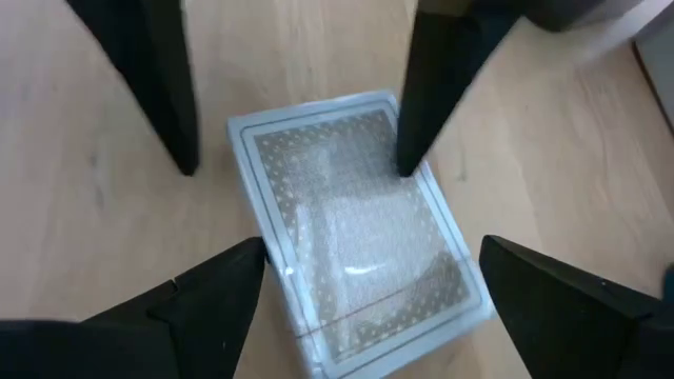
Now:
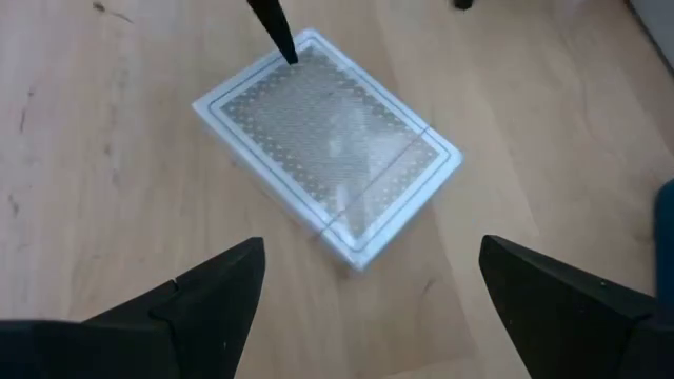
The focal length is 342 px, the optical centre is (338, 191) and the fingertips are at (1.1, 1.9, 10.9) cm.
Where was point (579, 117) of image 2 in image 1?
[599, 184]
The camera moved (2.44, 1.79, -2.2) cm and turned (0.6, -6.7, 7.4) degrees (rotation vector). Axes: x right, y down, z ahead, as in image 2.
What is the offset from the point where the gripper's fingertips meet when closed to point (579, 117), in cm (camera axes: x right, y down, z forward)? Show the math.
Match in image 1: (599, 184)
Lens distortion: small
With the camera's turn undone = (599, 184) rotated by (-0.6, 6.7, -7.4) degrees = (665, 147)
Shift in x = 665 - 579 = 86 px
Pixels from centre = 665 - 338 = 327 px
Depth = (focal length · move right - pixels from centre · move ahead) / shift = (342 · 2.44 - 327 · (-2.2)) / 86 = (834.48 - (-719.4)) / 86 = 1553.88 / 86 = 18.1 cm
Right of the camera ≈ 13.0 cm
Down from the camera ≈ -4.0 cm
From the fingertips = (right, down, depth) - fingertips = (13.0, -4.0, 18.1) - (1.1, 1.9, 10.9) = (11.9, -5.9, 7.2) cm
Between the fingers? no
